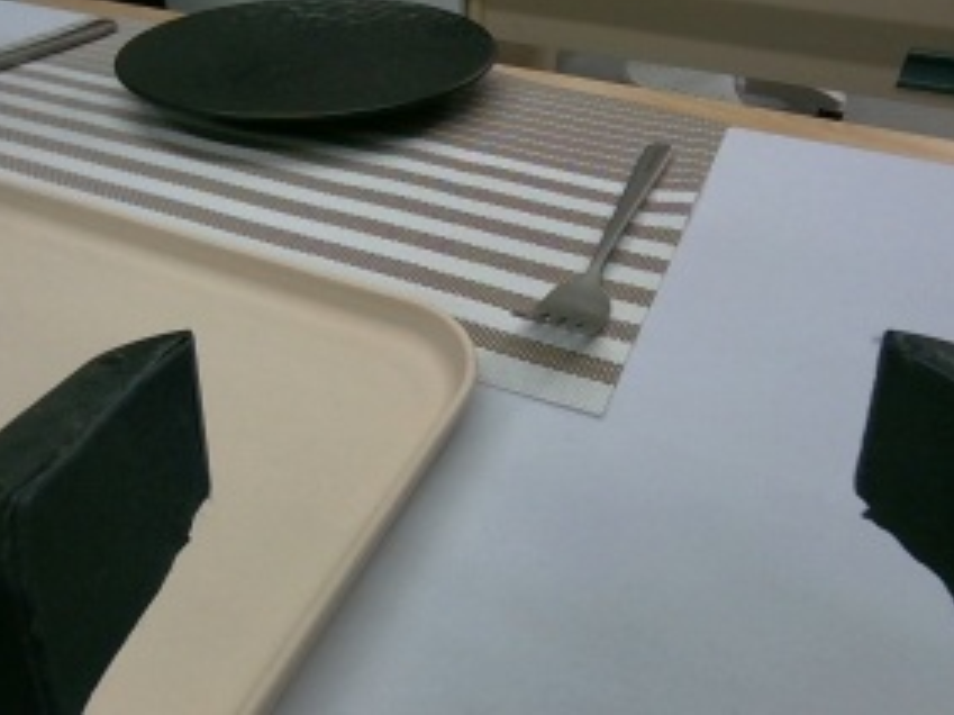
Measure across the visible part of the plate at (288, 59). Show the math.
True size ≈ 20.1 cm
Opposite edges: (116, 59), (493, 59)
Size in the image = 493 - 116 = 377 px
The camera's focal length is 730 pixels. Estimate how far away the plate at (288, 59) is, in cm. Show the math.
Distance from the camera = focal length · true size / size in the image = 730 · 20.1 / 377 = 38.9 cm
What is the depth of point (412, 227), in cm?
29.6
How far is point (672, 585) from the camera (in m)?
0.170
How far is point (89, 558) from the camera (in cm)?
6.7
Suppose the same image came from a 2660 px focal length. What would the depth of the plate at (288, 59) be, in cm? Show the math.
Distance from the camera = focal length · true size / size in the image = 2660 · 20.1 / 377 = 141.8 cm
